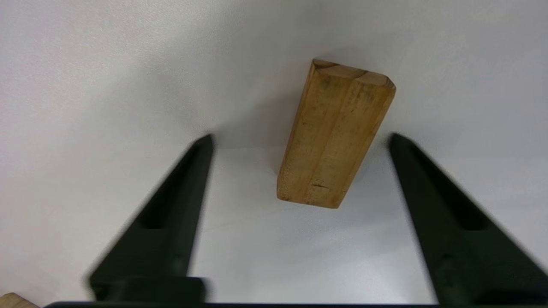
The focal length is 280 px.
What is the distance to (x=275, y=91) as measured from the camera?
0.127 meters

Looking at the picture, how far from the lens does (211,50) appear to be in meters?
0.118

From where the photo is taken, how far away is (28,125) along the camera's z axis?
0.137 m

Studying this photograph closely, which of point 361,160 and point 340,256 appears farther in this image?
point 340,256

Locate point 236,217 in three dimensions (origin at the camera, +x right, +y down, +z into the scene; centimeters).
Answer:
(-2.4, 3.9, 17.3)

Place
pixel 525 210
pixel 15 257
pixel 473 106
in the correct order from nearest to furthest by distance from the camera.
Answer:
pixel 473 106 → pixel 525 210 → pixel 15 257

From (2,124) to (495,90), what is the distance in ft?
0.782

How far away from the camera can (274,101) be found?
0.427 feet

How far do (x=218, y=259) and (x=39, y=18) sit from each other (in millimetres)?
164

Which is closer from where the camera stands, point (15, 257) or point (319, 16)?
point (319, 16)

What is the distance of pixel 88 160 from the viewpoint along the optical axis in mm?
148

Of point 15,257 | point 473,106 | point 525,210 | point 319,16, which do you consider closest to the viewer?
point 319,16

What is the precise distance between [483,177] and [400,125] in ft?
0.211

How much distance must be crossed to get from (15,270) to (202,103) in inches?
7.86

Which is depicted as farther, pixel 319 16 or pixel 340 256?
pixel 340 256

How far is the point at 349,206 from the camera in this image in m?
0.168

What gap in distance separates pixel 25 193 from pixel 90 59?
100 millimetres

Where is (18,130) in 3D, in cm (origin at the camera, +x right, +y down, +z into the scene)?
(-12.9, -1.2, 13.9)

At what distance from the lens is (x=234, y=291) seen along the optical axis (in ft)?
0.716

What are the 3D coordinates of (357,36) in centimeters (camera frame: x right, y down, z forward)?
(3.4, -4.9, 11.4)

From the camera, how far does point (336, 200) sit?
5.50 inches

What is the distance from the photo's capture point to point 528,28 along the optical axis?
113mm

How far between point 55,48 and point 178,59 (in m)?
0.052
